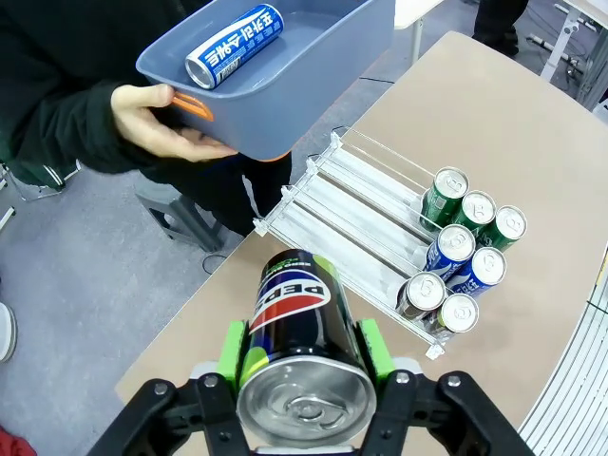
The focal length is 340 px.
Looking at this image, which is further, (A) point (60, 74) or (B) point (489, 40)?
(B) point (489, 40)

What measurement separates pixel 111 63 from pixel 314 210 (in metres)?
0.42

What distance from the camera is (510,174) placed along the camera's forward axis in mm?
596

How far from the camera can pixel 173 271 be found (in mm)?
1586

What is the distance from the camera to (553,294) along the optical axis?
499 millimetres

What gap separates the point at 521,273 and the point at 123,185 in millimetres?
1991

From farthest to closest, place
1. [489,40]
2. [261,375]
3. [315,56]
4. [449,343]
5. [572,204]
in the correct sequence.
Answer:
[489,40] > [572,204] > [449,343] > [315,56] > [261,375]

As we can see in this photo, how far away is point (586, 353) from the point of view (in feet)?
1.75

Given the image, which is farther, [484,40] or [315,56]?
[484,40]

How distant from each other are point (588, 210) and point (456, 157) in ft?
1.07

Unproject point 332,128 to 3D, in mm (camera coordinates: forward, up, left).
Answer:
(1835, 563, -152)

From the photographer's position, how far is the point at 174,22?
16.52 inches

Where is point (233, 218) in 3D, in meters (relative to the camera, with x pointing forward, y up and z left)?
(1.085, 0.037, 0.230)

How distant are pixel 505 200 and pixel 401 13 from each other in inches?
25.04

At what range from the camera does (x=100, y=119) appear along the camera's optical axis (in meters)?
0.33

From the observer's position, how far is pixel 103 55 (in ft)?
1.25

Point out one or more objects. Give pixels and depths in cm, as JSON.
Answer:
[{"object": "black-and-blue can", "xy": [297, 324], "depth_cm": 11.8}]

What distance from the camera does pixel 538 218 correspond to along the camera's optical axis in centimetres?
55.6
